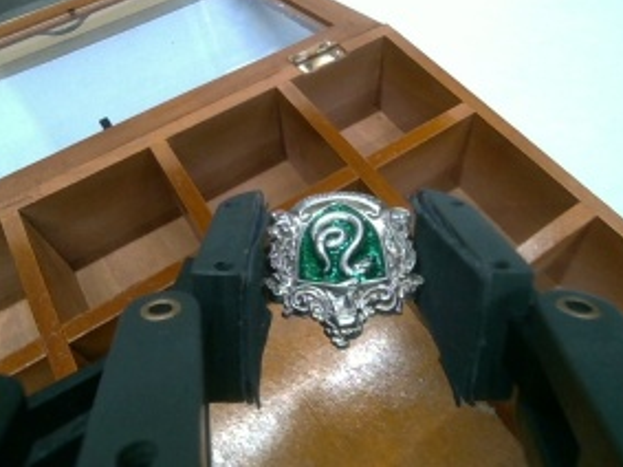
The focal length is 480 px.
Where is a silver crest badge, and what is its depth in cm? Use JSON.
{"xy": [342, 258], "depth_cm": 8.6}
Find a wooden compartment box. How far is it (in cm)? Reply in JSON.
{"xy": [31, 269], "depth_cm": 17.1}
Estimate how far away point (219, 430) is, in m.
0.184
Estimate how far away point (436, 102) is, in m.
0.227
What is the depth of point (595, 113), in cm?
27.5
